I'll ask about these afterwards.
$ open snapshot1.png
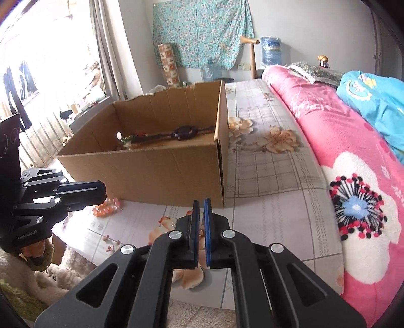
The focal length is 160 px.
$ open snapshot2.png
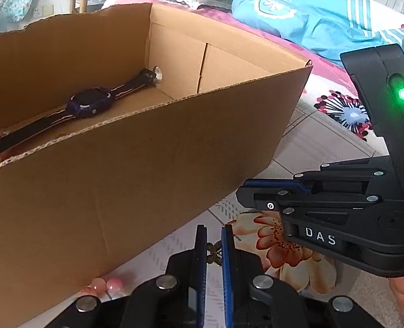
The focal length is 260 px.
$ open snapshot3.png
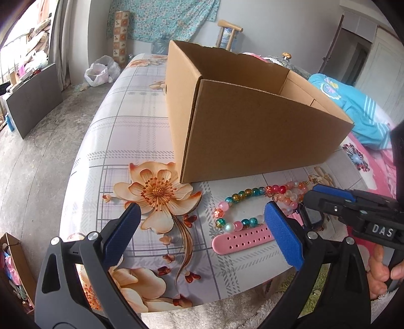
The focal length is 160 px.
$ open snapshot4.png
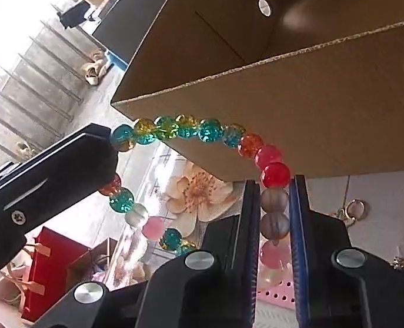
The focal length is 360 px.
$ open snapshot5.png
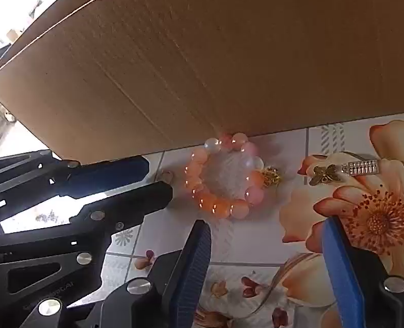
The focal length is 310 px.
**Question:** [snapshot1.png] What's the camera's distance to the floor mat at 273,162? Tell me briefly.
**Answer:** Estimated at 23.9 centimetres.

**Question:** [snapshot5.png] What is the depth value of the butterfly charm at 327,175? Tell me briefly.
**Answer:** 14.3 centimetres from the camera.

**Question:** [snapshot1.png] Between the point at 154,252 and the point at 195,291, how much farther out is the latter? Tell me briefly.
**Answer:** Approximately 6.8 centimetres.

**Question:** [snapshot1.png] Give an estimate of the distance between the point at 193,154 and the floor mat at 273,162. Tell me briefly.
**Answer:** Close to 16.1 centimetres.

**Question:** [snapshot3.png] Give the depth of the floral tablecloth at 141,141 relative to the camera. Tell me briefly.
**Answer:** 18.9 centimetres from the camera.

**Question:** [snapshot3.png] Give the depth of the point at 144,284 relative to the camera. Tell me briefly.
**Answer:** I'd say 8.9 centimetres.

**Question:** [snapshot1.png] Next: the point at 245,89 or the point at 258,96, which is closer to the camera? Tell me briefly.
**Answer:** The point at 258,96 is closest.

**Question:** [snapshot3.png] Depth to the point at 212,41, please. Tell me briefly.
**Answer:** Maybe 161.9 centimetres.

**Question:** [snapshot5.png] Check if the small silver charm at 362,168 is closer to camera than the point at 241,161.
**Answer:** yep

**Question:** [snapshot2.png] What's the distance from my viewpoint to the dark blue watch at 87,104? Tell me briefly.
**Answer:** It's roughly 25.3 centimetres from the lens.

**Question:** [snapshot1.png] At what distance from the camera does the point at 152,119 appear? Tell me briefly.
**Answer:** 36.5 centimetres or so.

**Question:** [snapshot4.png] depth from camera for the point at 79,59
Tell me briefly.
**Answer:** 249.5 centimetres or so.

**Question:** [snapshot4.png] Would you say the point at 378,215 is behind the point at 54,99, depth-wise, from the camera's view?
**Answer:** nope

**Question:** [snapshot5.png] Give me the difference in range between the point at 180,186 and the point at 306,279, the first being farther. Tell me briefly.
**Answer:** Depth difference is 6.9 centimetres.

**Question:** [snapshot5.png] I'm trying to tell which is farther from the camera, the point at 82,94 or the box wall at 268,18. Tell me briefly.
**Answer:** The point at 82,94 lies farther out.

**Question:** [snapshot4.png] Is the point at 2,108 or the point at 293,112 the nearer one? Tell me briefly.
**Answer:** Should be the point at 293,112.

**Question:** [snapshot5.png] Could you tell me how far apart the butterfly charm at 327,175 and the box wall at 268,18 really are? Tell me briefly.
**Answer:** Approximately 7.9 centimetres.

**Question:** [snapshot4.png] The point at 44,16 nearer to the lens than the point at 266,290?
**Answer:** nope

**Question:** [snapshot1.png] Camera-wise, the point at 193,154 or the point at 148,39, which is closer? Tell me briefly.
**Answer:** The point at 193,154, it seems.

